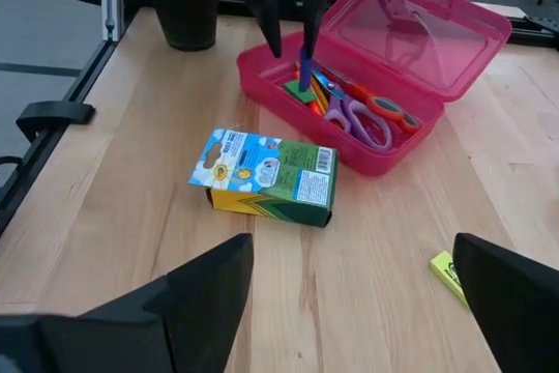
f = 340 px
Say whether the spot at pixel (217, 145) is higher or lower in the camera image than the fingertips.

Higher.

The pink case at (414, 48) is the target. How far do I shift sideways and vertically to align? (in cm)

10.9 cm right; 7.2 cm up.

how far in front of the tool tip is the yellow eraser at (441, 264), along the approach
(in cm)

13.8 cm.

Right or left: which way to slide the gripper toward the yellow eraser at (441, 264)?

Right.

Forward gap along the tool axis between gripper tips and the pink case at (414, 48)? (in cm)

36.4 cm.

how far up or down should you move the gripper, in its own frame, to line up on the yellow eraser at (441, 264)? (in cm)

10.0 cm down.

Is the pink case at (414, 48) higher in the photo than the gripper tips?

Yes.

